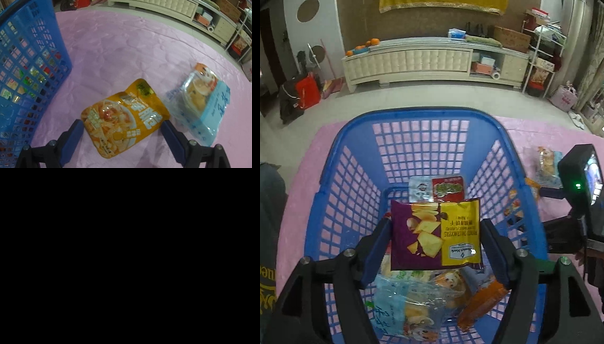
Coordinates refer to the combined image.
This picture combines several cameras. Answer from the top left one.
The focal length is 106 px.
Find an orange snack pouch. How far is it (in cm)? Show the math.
Pixel: (121, 117)
Edge pixels: (112, 95), (139, 142)
Apparent size = sqrt((139 - 112)^2 + (142 - 95)^2) = 54 px
True size ≈ 5.9 cm
Depth = focal length * true size / apparent size = 106 * 5.9 / 54 = 11.6 cm
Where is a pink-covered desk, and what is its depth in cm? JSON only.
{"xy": [121, 42], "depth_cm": 16.2}
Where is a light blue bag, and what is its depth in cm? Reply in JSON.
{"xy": [203, 101], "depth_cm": 8.1}
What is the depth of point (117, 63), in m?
0.144
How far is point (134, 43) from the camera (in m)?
0.161
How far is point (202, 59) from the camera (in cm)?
14.8
